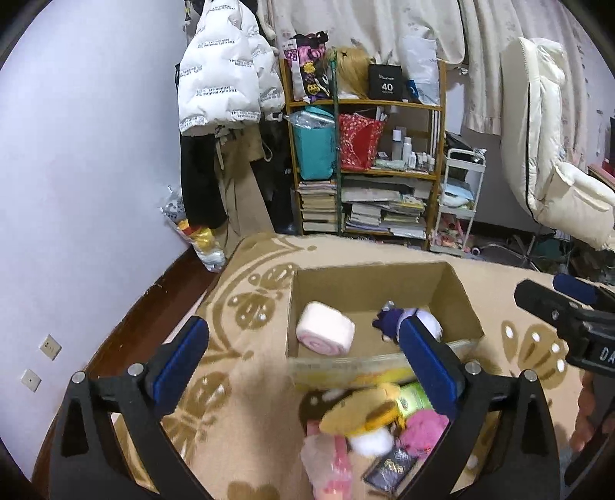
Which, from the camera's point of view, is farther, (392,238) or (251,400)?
(392,238)

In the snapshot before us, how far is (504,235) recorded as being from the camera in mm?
1163

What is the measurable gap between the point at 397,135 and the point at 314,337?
99.7 cm

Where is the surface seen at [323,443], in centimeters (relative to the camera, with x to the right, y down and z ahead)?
(2.4, 23.7, 22.1)

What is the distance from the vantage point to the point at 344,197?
1.116m

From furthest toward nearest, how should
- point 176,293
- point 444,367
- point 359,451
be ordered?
point 176,293, point 359,451, point 444,367

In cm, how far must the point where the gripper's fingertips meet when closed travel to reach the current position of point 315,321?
19.9

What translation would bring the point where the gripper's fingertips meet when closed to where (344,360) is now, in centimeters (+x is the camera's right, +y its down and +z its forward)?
(4.1, 7.8, 9.3)

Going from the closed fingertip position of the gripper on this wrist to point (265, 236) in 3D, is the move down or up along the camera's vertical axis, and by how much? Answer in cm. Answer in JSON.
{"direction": "up", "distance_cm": 7.8}

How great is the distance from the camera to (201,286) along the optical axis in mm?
1196

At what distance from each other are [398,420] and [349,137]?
999mm

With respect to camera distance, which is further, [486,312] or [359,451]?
[486,312]

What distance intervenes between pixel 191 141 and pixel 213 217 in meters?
0.366

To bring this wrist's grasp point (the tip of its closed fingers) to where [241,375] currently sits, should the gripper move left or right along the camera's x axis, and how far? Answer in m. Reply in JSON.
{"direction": "left", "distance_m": 0.097}

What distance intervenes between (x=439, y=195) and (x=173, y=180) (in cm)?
131.1

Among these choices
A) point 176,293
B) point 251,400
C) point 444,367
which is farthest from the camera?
point 176,293

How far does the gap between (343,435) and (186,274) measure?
4.152 ft

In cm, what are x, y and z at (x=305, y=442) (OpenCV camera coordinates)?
(0.1, 24.2, 22.9)

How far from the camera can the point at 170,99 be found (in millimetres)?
883

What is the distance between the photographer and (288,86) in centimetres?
83.8

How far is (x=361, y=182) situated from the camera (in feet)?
3.649

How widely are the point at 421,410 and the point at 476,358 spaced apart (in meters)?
0.160

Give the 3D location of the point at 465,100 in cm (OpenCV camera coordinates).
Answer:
(84.6, -79.0, 83.7)

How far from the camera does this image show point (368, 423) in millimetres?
203

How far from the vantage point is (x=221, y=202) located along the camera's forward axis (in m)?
1.046

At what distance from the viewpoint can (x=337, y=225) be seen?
1111mm

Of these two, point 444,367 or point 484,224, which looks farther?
point 484,224
